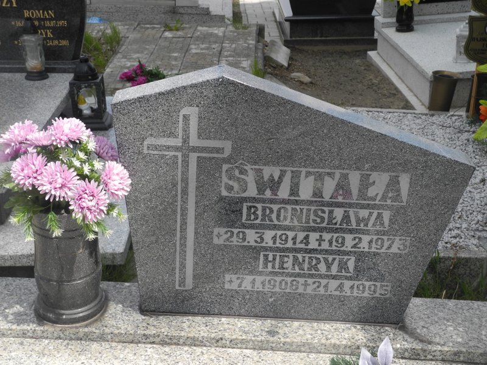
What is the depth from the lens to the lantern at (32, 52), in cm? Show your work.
Edges: (29, 17), (37, 80)
Actual span across the view ≈ 30.9 cm
Span in pixels = √((37 − 29)² + (80 − 17)²) = 64 px
Focal length ≈ 770 px
Depth = focal length × actual span / span in pixels = 770 × 30.9 / 64 = 371.8 cm
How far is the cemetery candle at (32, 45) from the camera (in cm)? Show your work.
Edges: (29, 17), (37, 80)
Actual span across the view ≈ 30.9 cm
Span in pixels = √((37 − 29)² + (80 − 17)²) = 64 px
Depth = focal length × actual span / span in pixels = 770 × 30.9 / 64 = 371.8 cm
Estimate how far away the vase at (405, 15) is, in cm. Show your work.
Edges: (405, 5), (404, 32)
Actual span across the view ≈ 21.6 cm
Span in pixels = √((405 − 404)² + (32 − 5)²) = 27 px
Depth = focal length × actual span / span in pixels = 770 × 21.6 / 27 = 616.0 cm
